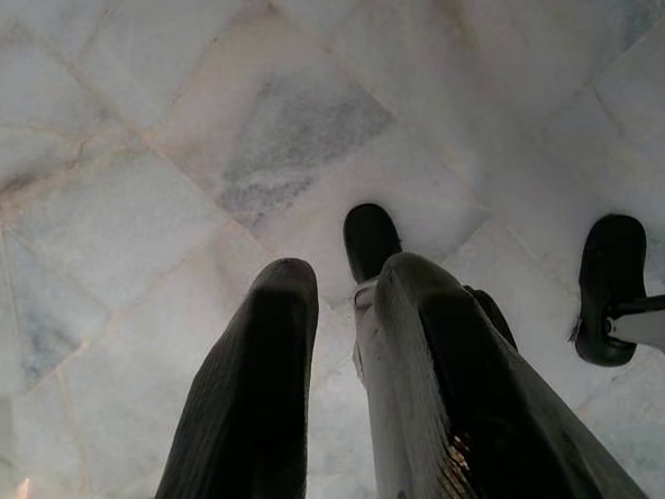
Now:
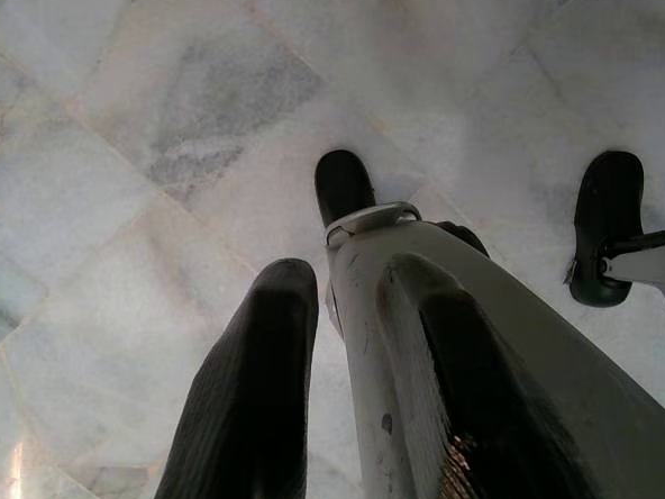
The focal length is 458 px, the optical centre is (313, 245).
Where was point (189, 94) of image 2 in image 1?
[263, 127]
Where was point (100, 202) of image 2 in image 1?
[169, 228]
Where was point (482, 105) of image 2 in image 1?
[547, 142]
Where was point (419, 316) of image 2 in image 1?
on the gripper
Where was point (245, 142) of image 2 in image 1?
[315, 173]
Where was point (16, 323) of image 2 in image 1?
[76, 345]
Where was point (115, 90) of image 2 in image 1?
[192, 121]
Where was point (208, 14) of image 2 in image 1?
[285, 53]
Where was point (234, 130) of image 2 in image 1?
[305, 162]
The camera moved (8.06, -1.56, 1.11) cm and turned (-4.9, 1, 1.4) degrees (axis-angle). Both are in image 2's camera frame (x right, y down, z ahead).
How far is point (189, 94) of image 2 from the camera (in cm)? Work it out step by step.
Same point in image 1: (263, 127)
Lens distortion: small
Without the rotation = (263, 127) rotated by (4.9, -1, -1.4) degrees = (250, 85)
Shift in x = 250 - 189 = 61 px
Pixels from centre = 250 - 313 = -63 px
Depth = (focal length · move right - pixels from centre · move ahead) / shift = (458 · 8.06 - (-63) · 1.11) / 61 = (3691.48 - (-69.93)) / 61 = 3761.41 / 61 = 61.7 cm
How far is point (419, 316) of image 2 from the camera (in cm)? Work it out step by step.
Same point in image 1: it moves with the camera, so can't triangulate
Depth by eye ≈ 7.8 cm
